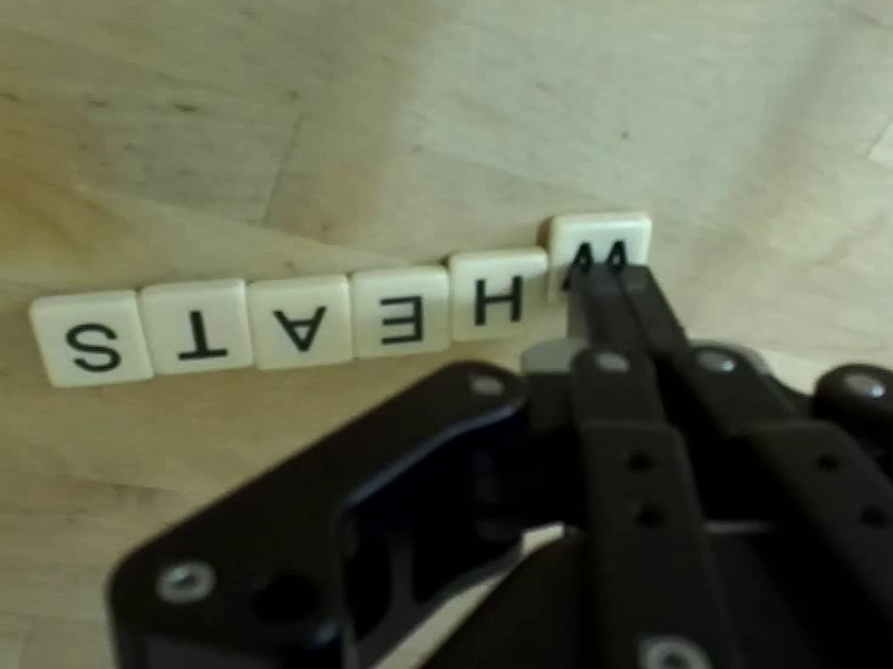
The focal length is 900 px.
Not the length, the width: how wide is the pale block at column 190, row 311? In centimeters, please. roughly 1.8 cm
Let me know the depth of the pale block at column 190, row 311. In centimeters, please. roughly 16.2 cm
